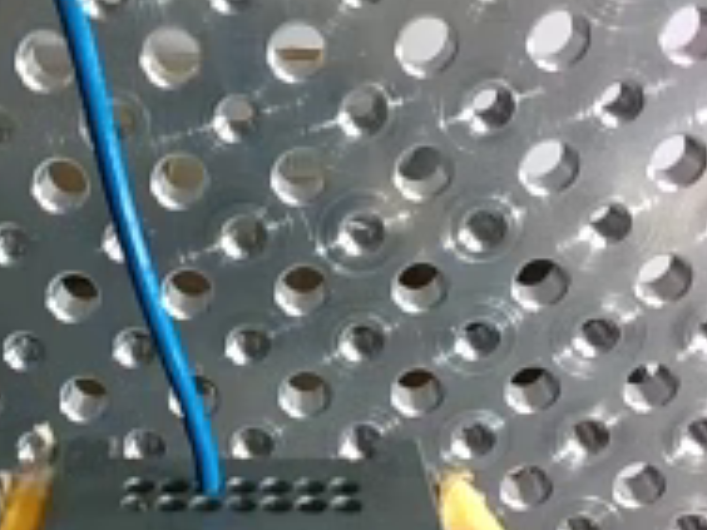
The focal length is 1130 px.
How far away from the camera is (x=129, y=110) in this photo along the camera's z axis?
0.183 meters

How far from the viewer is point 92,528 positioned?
114 millimetres

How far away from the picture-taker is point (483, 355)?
0.663 feet

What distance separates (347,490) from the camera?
0.120 metres

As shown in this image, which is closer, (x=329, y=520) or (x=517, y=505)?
(x=329, y=520)

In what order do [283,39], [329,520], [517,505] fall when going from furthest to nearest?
[517,505] > [283,39] > [329,520]

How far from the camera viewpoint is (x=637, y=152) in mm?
191

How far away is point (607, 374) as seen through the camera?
20.5cm

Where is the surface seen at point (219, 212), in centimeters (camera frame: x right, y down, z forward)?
(-2.2, -0.9, 19.0)

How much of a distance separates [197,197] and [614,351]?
77 mm

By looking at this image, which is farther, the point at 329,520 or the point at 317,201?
the point at 317,201

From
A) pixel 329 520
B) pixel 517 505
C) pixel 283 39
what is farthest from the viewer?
pixel 517 505

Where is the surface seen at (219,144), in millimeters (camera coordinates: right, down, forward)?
(-22, -20, 186)

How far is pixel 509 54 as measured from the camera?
185 mm

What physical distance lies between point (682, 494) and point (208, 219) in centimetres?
10.1

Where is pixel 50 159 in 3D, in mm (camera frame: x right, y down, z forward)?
(-50, -18, 185)

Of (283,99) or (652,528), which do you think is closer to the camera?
(283,99)

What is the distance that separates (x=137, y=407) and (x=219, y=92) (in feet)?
0.194

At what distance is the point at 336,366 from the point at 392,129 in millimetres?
43

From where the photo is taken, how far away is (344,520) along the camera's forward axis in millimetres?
116

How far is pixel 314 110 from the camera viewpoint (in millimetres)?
185

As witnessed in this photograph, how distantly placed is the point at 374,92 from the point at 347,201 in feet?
0.059
